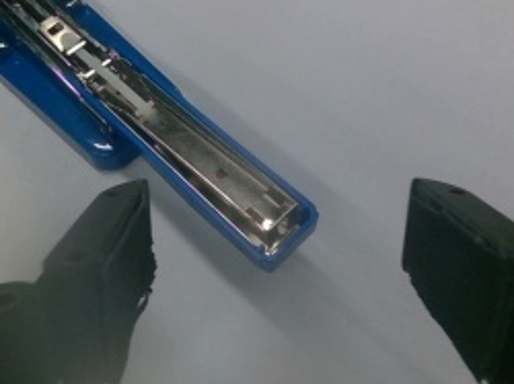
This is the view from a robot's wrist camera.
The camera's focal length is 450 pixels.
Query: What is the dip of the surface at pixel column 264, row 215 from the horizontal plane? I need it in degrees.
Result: 11
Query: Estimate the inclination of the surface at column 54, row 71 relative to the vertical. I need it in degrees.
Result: 28
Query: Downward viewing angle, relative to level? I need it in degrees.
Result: 63
